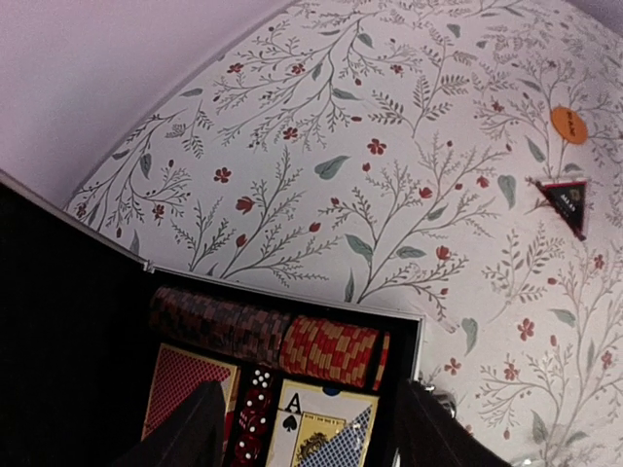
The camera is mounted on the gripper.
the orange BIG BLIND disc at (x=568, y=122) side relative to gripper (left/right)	Right.
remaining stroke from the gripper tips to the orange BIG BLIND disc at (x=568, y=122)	23 centimeters.
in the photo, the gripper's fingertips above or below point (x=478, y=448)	Above.
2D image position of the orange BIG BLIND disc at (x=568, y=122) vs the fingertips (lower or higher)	Higher.
